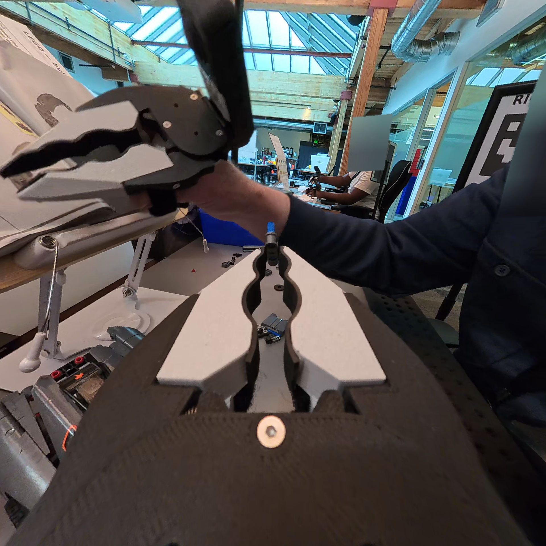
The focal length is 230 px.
Find out if the surface at x=292, y=181 is farther than 280 in from the camera
(yes/no) -> No.
Distance of the surface at x=513, y=412 from the lens in inches? Leave out the unit. -> 10.2
Is the surface at x=523, y=305 less than 4 in out from the lens? (yes/no) -> No.
Which one is closer up, the surface at x=152, y=227 or the surface at x=320, y=328? -> surface at x=320, y=328
I'd like the distance from the camera to the surface at x=479, y=119. [inches] Leave out the unit. -> 118.0
dist the surface at x=477, y=73 to the surface at x=320, y=328 in inches? Leave out the unit. -> 189.6
is the camera less than 200 in away from the surface at x=477, y=73
(yes/no) -> Yes.
